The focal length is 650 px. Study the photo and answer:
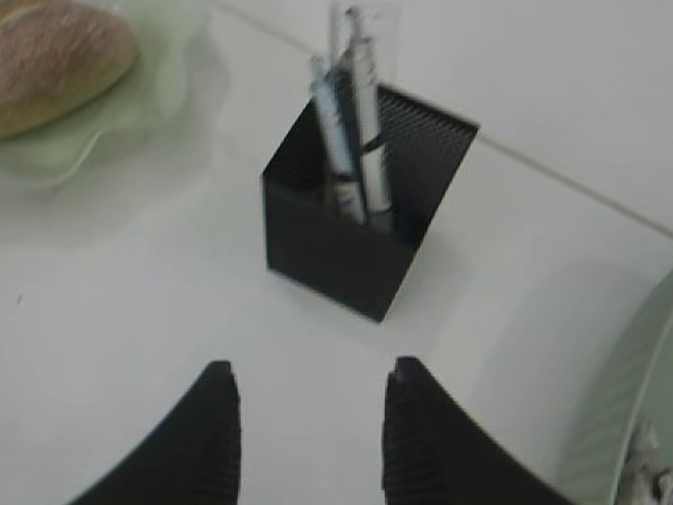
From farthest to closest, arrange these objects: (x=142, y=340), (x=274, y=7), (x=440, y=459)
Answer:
(x=274, y=7), (x=142, y=340), (x=440, y=459)

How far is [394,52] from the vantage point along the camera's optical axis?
0.428 meters

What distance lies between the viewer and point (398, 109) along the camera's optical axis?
29.1 centimetres

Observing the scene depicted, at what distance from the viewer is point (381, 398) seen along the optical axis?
0.335 m

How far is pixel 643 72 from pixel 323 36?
211 mm

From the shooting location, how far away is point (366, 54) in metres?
0.267

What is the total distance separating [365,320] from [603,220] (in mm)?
155

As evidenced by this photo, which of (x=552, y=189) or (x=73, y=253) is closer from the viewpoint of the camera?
(x=73, y=253)

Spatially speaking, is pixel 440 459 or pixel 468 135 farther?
pixel 468 135

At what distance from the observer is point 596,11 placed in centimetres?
45.3

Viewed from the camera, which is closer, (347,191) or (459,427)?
(459,427)

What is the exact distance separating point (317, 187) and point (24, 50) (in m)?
0.175

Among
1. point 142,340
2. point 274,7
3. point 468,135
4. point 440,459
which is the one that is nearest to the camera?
point 440,459

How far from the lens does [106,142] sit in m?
0.384

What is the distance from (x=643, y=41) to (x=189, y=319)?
350 millimetres

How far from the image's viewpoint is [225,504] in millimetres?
101

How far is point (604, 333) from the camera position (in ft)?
1.175

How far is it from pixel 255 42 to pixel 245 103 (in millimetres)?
49

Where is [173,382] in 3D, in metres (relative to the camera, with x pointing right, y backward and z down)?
(-0.083, -0.330, 0.066)

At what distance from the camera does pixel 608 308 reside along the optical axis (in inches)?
14.34

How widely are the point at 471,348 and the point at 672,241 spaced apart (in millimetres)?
139

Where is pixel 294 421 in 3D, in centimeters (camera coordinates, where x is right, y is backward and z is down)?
(-2.1, -32.7, 8.5)

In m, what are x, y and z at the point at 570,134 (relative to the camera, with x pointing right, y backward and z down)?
(0.146, -0.410, -0.074)
